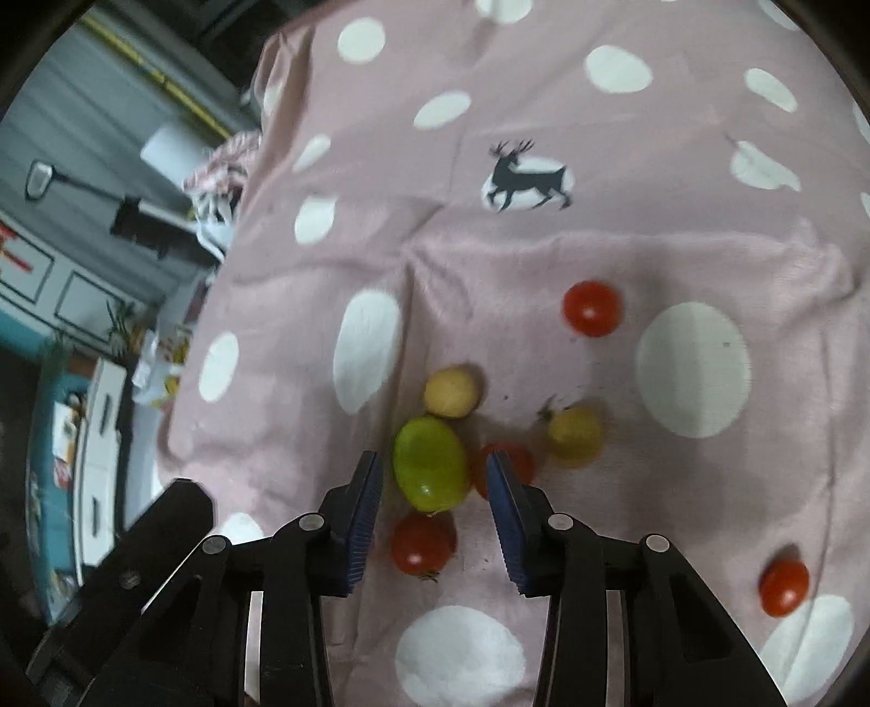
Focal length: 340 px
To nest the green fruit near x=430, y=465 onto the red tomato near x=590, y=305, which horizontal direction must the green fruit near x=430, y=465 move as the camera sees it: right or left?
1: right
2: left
1
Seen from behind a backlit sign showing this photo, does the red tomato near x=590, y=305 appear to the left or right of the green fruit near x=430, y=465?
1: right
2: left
2
